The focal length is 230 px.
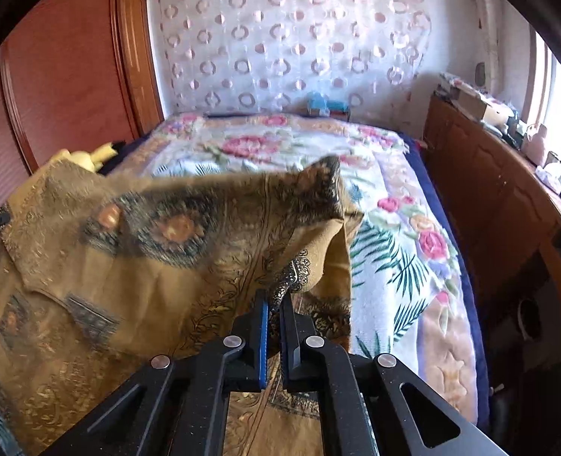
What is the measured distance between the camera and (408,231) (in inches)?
24.73

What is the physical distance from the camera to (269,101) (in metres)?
1.755

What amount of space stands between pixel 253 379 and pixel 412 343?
473 millimetres

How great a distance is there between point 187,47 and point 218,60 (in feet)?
1.039

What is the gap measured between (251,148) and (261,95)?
40.70 inches

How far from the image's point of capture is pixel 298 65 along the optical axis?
1.502 meters

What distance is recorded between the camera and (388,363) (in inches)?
2.53

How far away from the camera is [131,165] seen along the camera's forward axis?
865mm

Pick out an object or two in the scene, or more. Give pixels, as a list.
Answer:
- flowered bed [405,245]

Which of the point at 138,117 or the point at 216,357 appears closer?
the point at 216,357

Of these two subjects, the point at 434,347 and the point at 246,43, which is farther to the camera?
the point at 246,43

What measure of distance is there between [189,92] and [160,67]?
41.0 cm

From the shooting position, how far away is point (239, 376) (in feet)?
0.208

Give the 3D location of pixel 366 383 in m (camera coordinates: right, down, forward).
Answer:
(0.031, 0.054, 0.065)

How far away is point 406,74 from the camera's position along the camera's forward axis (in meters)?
1.319

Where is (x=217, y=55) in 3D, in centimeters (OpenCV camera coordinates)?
(-49.5, -142.5, 148.1)

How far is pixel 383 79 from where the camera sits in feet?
4.633

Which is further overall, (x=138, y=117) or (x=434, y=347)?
(x=138, y=117)
